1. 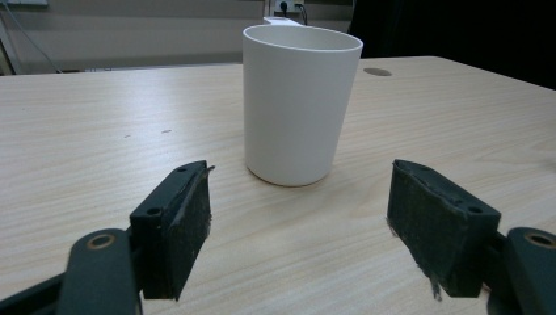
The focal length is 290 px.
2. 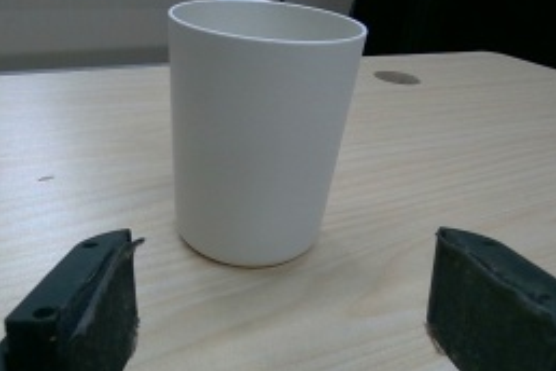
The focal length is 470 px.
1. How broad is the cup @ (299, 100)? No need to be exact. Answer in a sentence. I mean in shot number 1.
The physical width of the cup @ (299, 100) comes out to 7 centimeters.
